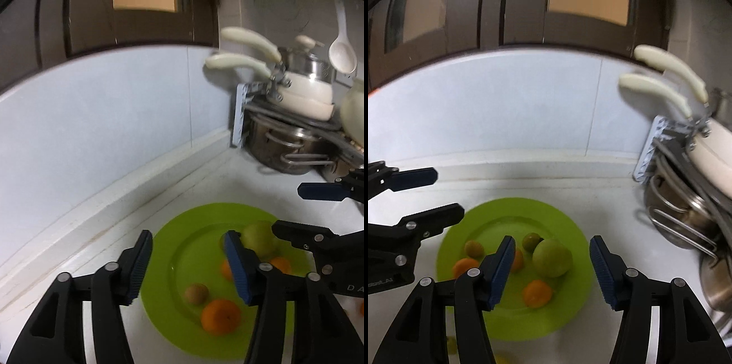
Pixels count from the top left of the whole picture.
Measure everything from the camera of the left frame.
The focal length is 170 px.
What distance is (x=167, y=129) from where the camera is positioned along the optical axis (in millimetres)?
286

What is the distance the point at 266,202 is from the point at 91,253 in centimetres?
31.2

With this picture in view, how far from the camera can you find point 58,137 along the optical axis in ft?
0.53

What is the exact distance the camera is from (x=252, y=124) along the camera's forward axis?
1.165ft

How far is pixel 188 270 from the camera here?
199 millimetres

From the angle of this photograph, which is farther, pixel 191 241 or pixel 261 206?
pixel 261 206

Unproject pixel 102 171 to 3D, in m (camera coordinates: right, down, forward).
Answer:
(-0.116, -0.015, 0.232)

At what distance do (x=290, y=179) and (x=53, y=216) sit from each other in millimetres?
452

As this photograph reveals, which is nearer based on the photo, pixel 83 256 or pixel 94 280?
pixel 94 280

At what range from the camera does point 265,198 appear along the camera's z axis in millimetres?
291

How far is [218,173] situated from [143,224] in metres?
0.19

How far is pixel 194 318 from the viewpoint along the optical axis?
0.15 m

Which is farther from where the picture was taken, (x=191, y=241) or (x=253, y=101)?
(x=253, y=101)

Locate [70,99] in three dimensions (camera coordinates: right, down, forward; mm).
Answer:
(-132, -98, 153)

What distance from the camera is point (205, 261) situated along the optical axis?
0.21m

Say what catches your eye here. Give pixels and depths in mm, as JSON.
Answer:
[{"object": "white desk", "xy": [218, 182], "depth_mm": 335}, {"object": "green fruit", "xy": [261, 238], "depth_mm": 182}, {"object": "brownish fruit", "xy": [196, 292], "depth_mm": 156}]

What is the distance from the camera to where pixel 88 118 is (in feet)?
0.60

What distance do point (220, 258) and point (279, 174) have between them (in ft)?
0.80
